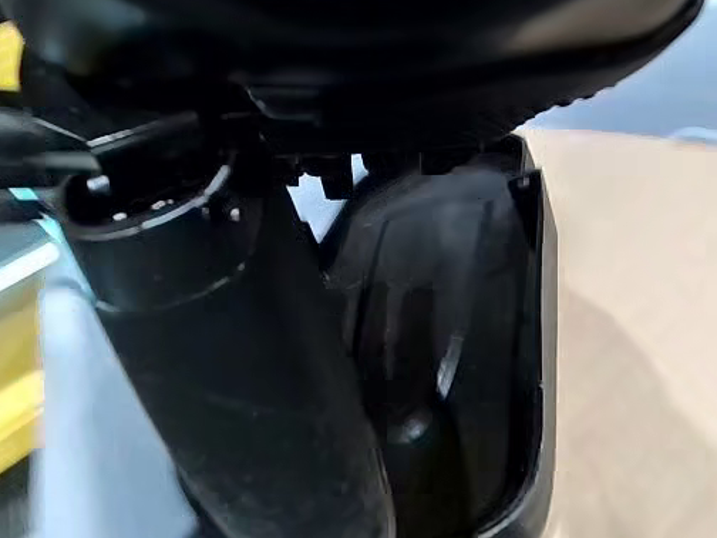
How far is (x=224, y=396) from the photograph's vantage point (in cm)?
6.0

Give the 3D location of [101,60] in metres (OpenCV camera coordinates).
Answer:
(-0.031, -0.025, 0.050)

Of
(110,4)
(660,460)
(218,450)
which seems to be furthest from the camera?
(660,460)

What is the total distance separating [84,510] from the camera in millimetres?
139

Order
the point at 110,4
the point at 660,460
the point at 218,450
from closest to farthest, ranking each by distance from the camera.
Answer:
the point at 110,4
the point at 218,450
the point at 660,460

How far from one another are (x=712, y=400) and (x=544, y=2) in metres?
0.190

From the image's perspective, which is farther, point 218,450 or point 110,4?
point 218,450

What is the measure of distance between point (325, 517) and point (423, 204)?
22.2 cm

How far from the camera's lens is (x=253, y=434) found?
0.212 ft

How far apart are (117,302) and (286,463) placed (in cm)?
3.6

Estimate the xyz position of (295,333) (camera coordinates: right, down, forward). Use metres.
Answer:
(-0.009, 0.009, 0.061)

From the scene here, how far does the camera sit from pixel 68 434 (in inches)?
6.21

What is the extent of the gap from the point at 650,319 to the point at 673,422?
52 millimetres

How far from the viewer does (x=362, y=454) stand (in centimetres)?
7.5

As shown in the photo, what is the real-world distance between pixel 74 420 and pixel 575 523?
188 mm

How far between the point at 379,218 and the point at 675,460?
0.609ft

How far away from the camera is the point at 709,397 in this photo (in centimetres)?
17.4

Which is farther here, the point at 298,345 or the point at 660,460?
the point at 660,460

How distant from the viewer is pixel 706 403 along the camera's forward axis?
6.80 inches

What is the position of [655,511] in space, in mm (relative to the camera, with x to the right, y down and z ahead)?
(101, 83, 152)

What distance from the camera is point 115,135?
53mm

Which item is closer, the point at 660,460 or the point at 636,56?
the point at 636,56

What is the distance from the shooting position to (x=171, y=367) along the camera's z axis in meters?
0.057
